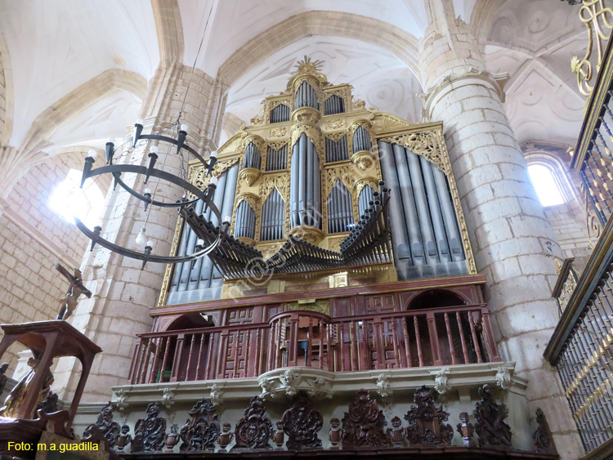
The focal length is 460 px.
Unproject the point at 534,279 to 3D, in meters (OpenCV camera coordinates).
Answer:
(3.17, 0.68, 6.45)

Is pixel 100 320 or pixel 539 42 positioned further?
pixel 539 42

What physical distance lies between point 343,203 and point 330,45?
7.59 metres

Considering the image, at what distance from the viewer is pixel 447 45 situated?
32.9 feet

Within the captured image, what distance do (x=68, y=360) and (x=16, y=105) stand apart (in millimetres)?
8752

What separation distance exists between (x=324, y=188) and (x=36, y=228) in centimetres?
1012

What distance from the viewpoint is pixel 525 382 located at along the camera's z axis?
568cm

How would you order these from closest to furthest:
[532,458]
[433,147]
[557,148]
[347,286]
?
[532,458] → [347,286] → [433,147] → [557,148]

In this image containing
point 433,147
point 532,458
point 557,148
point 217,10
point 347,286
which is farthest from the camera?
point 557,148

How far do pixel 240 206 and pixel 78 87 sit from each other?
8.44 meters

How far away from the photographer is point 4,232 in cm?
1278

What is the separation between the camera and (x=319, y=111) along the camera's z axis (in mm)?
9555

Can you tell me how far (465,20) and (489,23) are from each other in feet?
3.04

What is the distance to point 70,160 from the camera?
1614 centimetres

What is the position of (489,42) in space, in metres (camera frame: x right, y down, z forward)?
(4.84, -4.96, 12.26)

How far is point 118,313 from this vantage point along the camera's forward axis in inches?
296

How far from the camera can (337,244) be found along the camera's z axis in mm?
7422

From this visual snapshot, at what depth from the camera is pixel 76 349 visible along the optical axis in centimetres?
451

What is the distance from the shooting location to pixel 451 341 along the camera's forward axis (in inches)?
210

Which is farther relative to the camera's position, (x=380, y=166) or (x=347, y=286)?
(x=380, y=166)

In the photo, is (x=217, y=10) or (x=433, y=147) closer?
(x=433, y=147)

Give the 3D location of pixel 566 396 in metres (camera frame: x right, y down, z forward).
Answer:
(3.03, 1.94, 5.41)

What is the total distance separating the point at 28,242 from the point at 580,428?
46.3 ft
